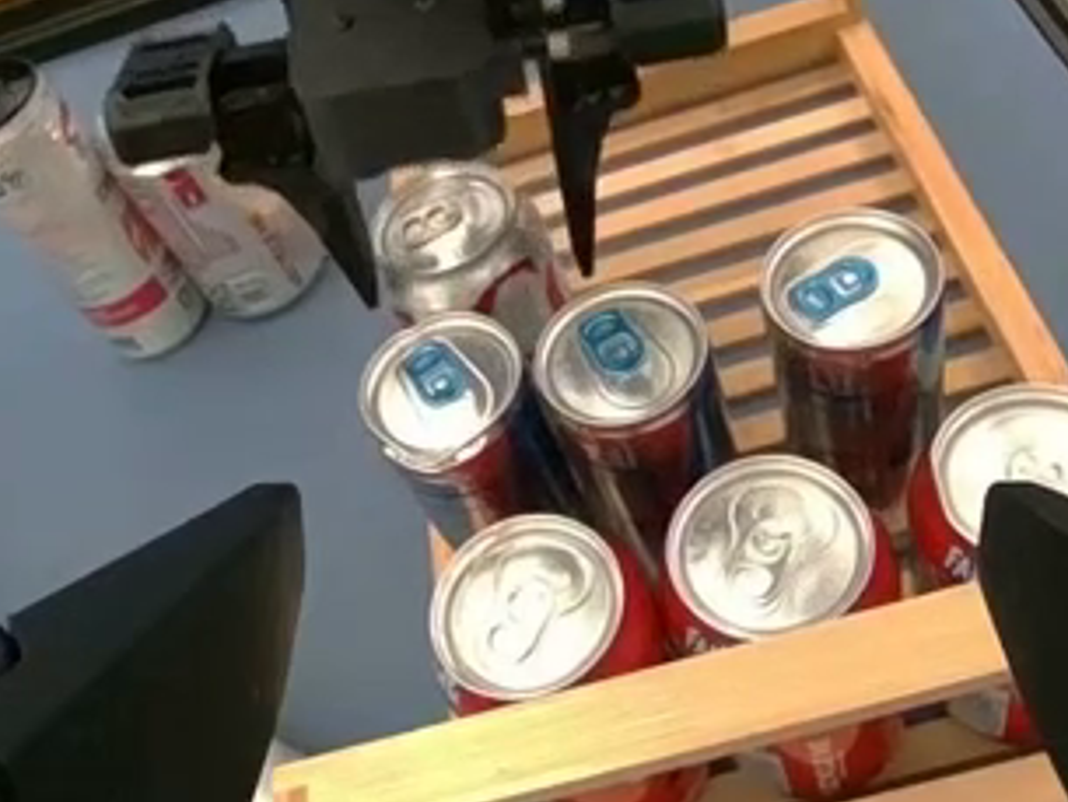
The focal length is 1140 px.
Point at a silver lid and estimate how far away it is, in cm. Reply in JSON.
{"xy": [772, 541], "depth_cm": 29.8}
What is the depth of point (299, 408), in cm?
54.4
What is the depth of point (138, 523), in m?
0.525
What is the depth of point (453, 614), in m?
0.308
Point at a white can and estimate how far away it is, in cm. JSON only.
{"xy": [1, 127], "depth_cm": 50.9}
